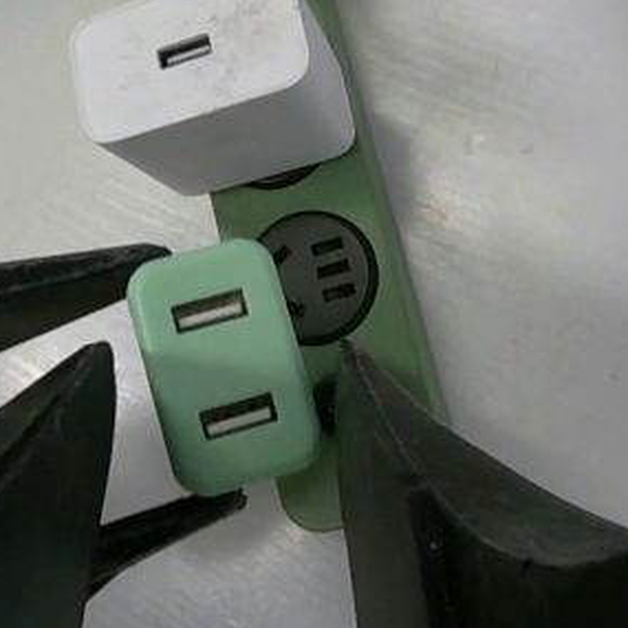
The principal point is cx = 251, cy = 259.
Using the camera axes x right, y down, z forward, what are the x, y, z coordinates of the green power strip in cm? (2.0, -1.0, 23.4)
